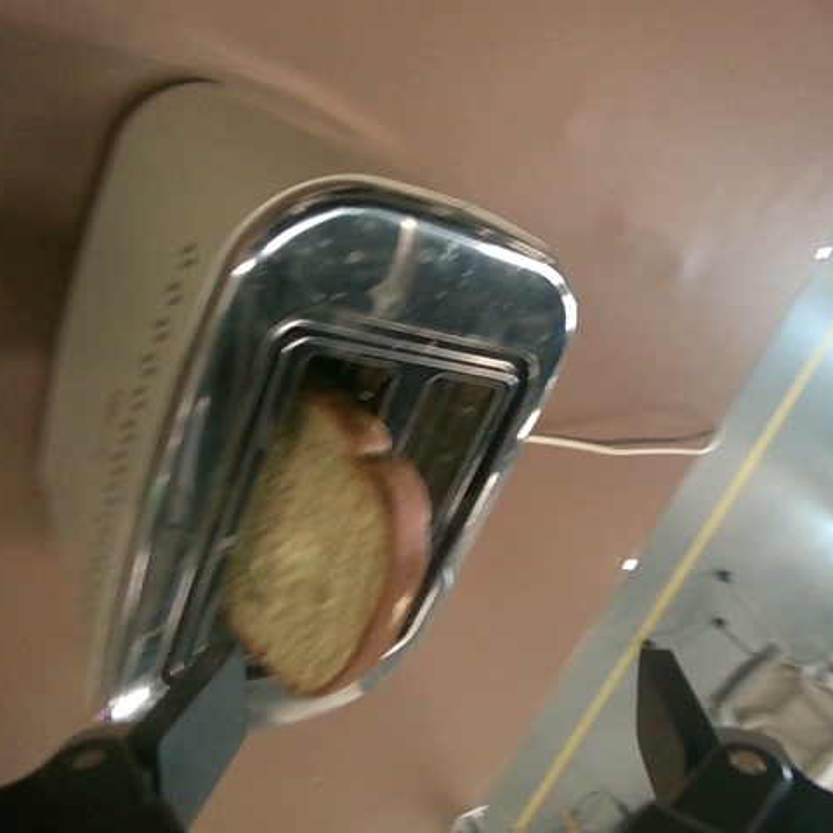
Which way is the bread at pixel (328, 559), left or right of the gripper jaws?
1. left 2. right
1. left
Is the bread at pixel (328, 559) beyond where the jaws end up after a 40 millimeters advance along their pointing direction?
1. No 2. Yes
2. Yes
